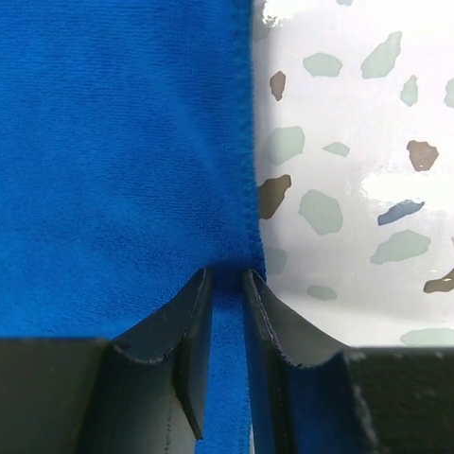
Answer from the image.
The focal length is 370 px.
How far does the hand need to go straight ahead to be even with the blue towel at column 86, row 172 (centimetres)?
2.8 centimetres
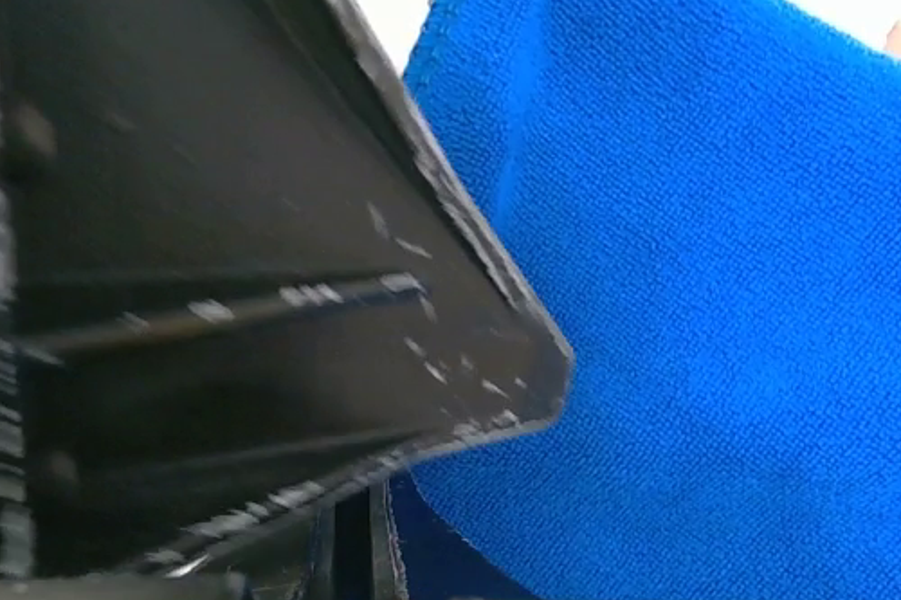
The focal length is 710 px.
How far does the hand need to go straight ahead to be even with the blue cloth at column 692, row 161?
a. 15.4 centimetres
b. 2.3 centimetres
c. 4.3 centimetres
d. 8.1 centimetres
c
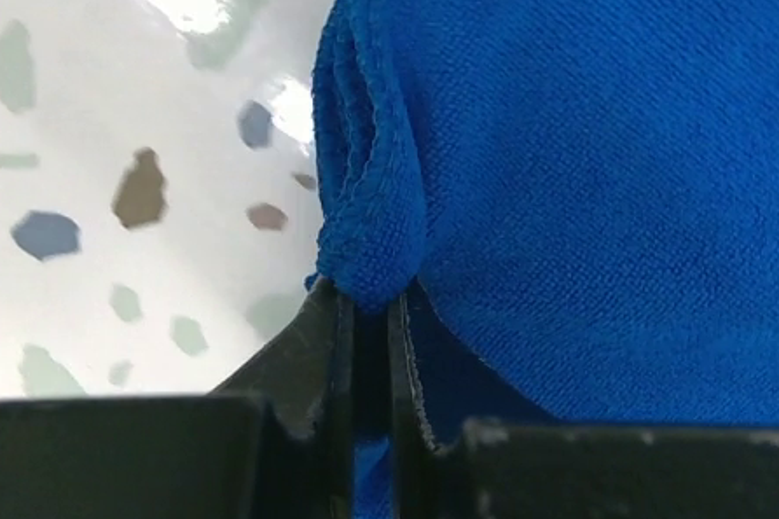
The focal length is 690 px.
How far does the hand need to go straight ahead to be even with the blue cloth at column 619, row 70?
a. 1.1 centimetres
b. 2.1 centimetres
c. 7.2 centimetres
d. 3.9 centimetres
b
